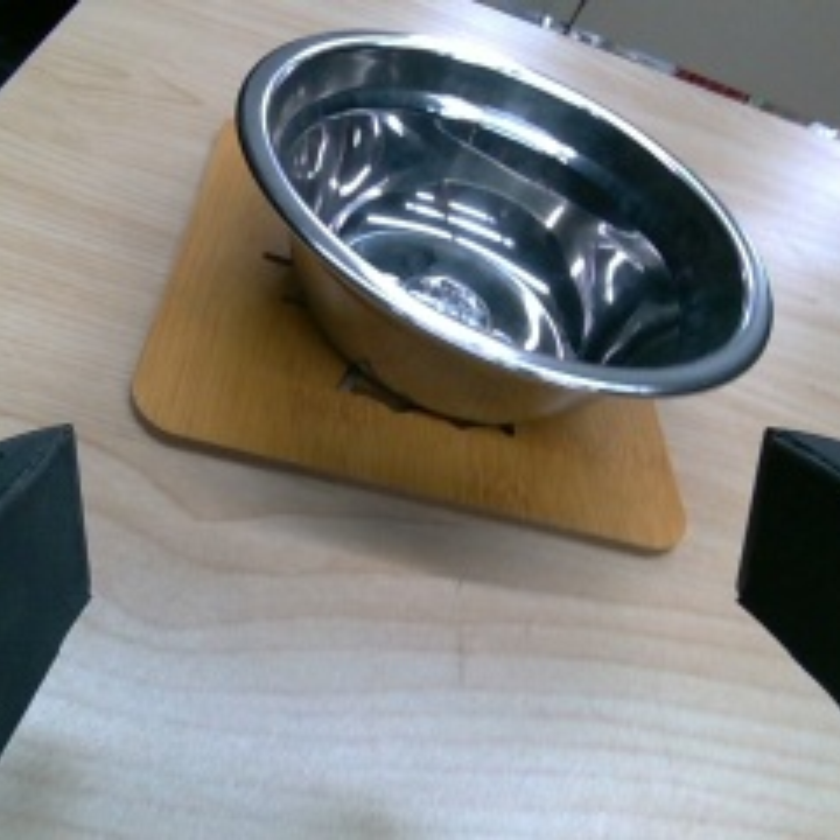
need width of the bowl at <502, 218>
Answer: That'd be about 11.9 centimetres.
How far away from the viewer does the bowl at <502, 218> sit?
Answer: Looks like 23.7 centimetres.
